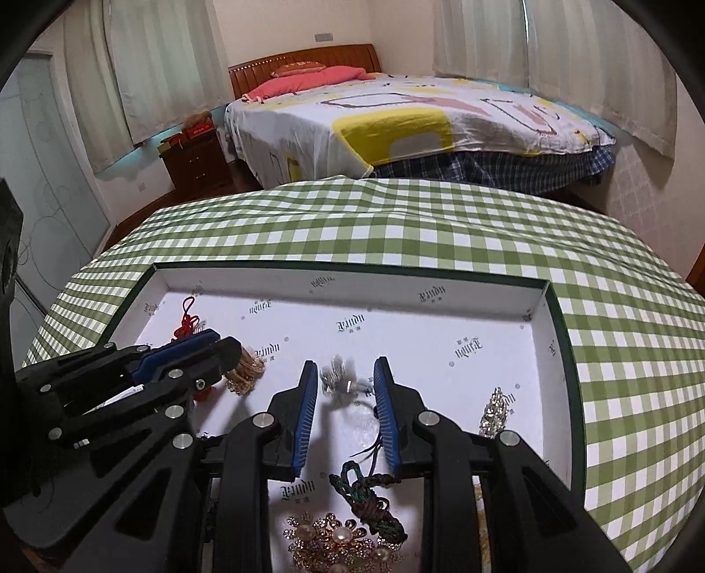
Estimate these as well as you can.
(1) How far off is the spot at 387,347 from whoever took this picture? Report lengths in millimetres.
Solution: 161
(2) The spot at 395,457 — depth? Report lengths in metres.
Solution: 0.063
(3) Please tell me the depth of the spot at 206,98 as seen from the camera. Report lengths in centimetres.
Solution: 146.7
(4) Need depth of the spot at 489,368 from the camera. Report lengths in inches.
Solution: 5.5
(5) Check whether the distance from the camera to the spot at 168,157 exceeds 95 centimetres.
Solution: Yes
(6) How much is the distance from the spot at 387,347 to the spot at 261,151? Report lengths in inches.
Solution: 35.7
